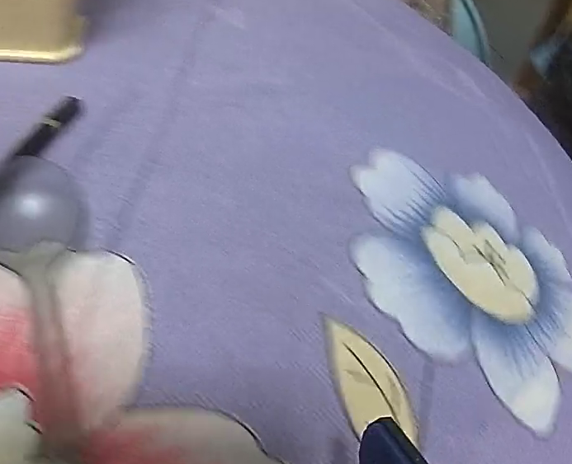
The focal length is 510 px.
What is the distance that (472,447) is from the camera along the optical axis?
151 millimetres

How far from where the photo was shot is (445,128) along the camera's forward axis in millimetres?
301

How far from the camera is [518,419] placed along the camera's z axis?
0.166 metres

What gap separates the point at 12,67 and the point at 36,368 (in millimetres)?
164

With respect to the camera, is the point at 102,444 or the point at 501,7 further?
the point at 501,7

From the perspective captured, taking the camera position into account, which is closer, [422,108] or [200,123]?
[200,123]

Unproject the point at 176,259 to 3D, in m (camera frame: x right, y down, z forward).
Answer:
(-0.035, 0.009, 0.161)

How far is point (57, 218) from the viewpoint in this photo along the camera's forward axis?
0.145 metres

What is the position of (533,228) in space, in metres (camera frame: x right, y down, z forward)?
(0.140, -0.005, 0.261)

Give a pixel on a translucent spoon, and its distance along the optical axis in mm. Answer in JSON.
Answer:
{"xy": [35, 219], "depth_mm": 141}

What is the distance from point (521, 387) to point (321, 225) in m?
0.102

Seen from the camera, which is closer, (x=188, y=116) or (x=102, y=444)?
(x=102, y=444)

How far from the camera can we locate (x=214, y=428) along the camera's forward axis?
126 millimetres

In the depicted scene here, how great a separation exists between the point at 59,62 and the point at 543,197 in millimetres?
287

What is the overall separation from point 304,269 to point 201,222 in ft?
0.130

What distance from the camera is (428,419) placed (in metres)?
0.153

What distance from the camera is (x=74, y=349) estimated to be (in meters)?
0.127

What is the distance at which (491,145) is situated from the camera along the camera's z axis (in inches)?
12.23
